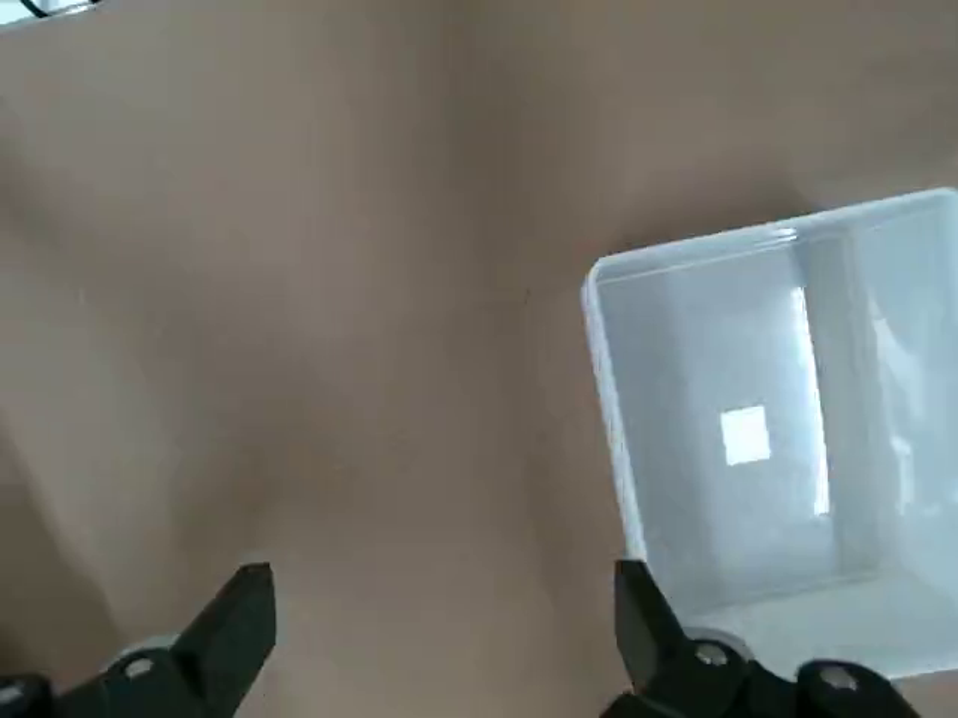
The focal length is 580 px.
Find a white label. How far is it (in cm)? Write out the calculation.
Location: (744, 434)
Edge pixels: (740, 408), (750, 461)
Span in the image = sqrt((750 - 740)**2 + (461 - 408)**2) = 54 px
Physical span ~ 4.6 cm
Depth = focal length * physical span / span in the image = 580 * 4.6 / 54 = 49.4 cm
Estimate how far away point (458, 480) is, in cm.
48.7
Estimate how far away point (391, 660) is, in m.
0.505
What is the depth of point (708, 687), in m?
0.088
